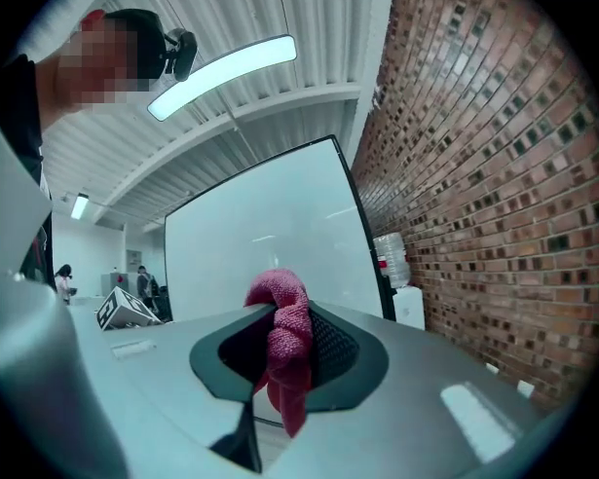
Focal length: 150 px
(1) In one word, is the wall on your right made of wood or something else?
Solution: Brick
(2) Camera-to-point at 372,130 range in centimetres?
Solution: 118.5 cm
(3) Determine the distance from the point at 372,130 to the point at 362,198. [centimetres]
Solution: 98.5 cm
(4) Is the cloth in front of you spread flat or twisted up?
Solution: The cloth is twisted up into a rope-like shape.
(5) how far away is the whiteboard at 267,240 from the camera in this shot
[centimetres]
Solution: 51.0 cm
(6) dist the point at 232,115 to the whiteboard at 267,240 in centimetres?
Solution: 150.8 cm
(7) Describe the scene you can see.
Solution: Your dark gripper is in front of a twisted pinkish-red cloth above a pale surface, with a large whiteboard behind it. A brick wall rises on the right, and a person wearing a dark cap or headgear leans in at the upper left. More people are in the background of the room, under a white ceiling with bright lights.
